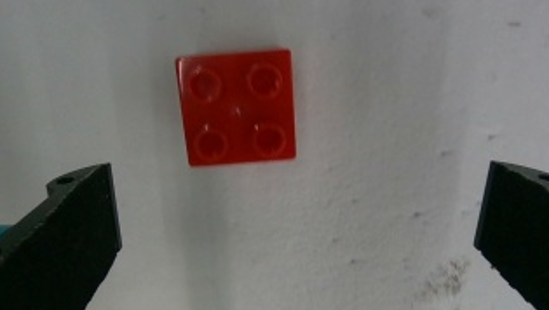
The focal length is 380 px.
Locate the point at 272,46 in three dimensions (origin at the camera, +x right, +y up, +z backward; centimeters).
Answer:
(-0.1, 4.1, -14.2)

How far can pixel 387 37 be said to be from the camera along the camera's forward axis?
14.5cm

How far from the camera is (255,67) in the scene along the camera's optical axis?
10.4 cm

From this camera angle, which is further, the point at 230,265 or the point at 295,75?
the point at 230,265

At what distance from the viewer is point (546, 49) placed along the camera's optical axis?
0.497 feet

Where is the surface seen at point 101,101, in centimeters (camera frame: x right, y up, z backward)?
(-6.7, 2.0, -14.3)

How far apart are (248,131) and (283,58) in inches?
0.89

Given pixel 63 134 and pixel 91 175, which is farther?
pixel 63 134

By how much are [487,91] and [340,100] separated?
0.192 ft

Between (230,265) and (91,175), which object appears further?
(230,265)

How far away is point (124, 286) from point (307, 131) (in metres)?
0.107

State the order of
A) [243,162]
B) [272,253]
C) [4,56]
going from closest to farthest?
[243,162]
[4,56]
[272,253]

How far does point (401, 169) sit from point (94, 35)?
5.17 inches

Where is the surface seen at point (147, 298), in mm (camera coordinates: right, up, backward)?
(-58, -66, -169)

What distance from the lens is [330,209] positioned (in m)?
0.163

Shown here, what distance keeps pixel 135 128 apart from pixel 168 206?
0.035 metres

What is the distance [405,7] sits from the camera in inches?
5.62

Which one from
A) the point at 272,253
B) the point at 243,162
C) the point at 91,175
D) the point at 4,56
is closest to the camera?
the point at 91,175

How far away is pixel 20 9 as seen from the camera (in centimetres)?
13.1

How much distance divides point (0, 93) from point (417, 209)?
0.175 m

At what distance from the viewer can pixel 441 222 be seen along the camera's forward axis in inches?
6.66

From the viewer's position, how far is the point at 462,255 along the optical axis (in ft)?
0.574

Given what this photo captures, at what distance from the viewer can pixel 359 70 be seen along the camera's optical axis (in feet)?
0.485
